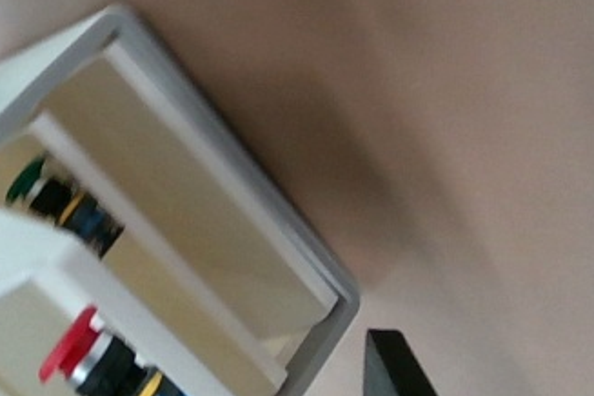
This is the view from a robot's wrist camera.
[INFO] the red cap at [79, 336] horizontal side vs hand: left
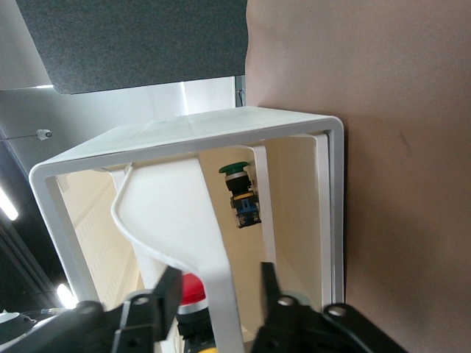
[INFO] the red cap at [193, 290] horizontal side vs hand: left
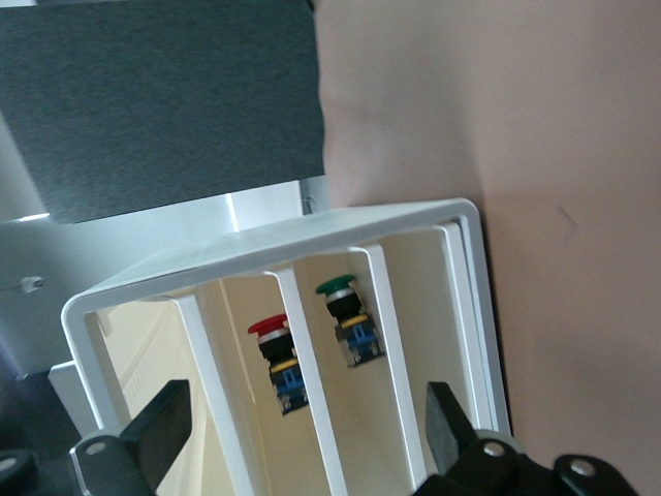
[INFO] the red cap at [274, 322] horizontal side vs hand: left
